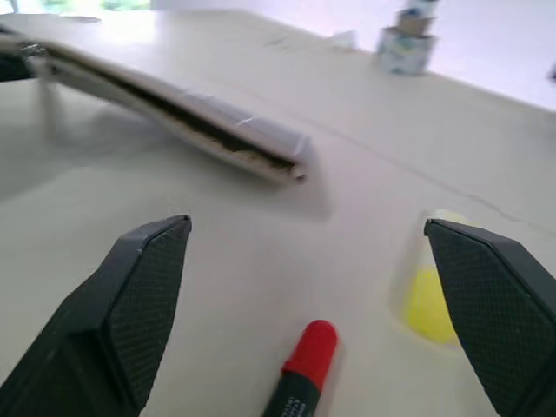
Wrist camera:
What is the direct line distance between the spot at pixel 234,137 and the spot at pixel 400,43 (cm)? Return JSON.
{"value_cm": 45.6}

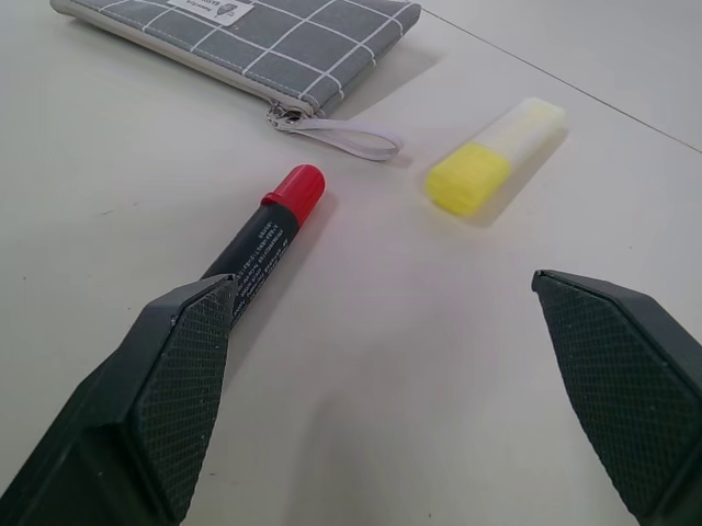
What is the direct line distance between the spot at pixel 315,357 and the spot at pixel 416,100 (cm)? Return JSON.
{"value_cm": 18.1}

